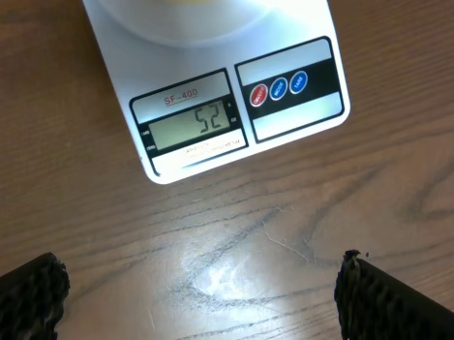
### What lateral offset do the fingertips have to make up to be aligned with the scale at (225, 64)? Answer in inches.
0.5 in to the right

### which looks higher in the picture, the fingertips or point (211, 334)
The fingertips

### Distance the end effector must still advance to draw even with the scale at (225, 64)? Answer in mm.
Roughly 142 mm

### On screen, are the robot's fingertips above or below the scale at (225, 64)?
Below

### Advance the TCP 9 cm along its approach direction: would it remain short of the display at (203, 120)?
Yes

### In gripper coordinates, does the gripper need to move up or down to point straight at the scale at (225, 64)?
Up

